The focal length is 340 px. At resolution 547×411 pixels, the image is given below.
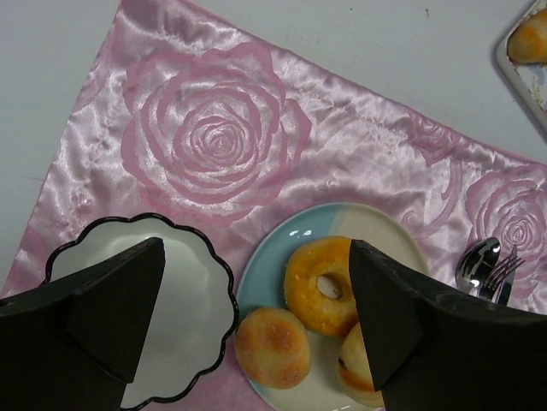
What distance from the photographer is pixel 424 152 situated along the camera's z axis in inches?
13.64

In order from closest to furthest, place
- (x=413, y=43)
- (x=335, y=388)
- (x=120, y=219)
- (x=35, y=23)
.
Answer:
(x=120, y=219) < (x=35, y=23) < (x=335, y=388) < (x=413, y=43)

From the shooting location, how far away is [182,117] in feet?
0.937

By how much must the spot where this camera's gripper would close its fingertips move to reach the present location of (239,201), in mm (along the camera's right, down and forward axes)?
(-19, -23, 149)

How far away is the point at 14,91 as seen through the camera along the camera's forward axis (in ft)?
0.841

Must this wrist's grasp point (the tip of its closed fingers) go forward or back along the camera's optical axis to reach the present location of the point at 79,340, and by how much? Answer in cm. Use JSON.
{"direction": "back", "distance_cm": 6.8}

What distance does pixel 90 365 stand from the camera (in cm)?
8.7

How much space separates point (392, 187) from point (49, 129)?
0.312 metres

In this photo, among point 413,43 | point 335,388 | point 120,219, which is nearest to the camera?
point 120,219

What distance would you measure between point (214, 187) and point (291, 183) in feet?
0.230

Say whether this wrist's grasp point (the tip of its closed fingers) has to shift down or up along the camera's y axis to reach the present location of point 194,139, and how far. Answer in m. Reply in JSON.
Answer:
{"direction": "up", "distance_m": 0.076}

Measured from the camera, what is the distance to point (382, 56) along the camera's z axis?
34.7 centimetres

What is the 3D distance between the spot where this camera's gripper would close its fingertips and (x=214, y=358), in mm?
145

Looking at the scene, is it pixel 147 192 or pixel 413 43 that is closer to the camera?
pixel 147 192

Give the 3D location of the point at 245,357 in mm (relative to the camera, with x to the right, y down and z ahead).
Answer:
(-17, 117, 264)

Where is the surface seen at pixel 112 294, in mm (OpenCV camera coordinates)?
(-46, 25, 99)

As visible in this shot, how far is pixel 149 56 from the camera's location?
0.279 meters

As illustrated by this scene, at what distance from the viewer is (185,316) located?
0.279 m

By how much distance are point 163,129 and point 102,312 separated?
0.215 meters

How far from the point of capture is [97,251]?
0.257 m

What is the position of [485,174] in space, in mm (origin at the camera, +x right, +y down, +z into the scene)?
(243, -38, 371)

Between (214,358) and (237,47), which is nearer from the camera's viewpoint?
(214,358)

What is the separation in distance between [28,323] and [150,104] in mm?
246

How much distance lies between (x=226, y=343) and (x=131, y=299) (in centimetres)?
20.1

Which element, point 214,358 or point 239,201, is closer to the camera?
point 214,358

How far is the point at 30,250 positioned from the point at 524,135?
1.725 ft

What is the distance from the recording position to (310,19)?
0.326 metres
